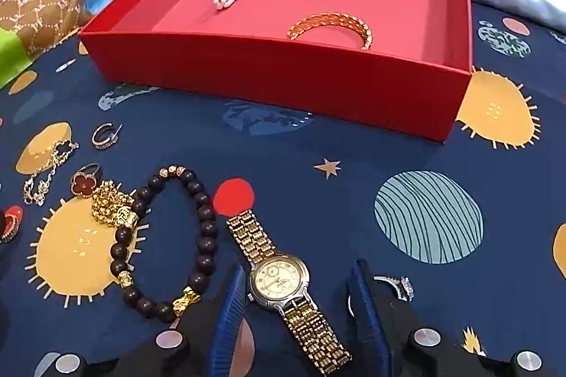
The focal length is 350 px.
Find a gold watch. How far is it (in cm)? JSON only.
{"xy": [279, 277], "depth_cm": 12.7}
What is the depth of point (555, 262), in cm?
12.4
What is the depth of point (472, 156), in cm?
16.4
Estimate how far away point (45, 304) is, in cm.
12.3
